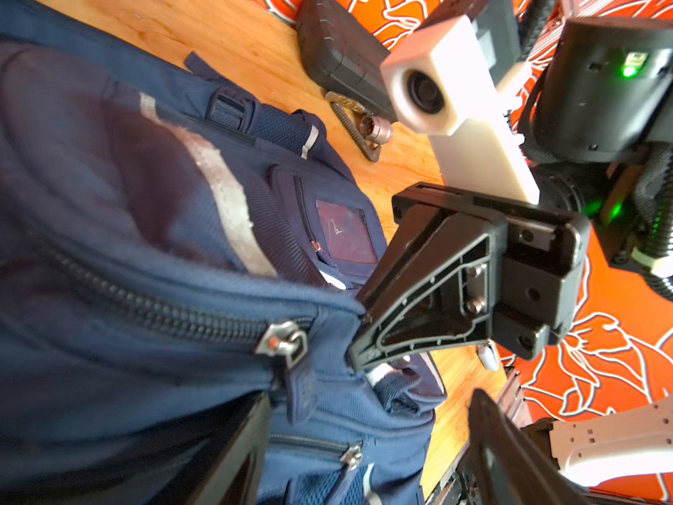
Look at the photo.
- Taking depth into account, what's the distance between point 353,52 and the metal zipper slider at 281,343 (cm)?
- Somewhere around 50.5 cm.
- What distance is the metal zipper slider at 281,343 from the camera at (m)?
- About 0.096 m.
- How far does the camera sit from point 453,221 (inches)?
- It's about 5.1 in away.
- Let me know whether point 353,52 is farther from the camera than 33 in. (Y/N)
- N.
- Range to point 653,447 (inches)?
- It's about 11.3 in away.
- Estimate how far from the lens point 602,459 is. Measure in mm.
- Estimated at 327 mm.
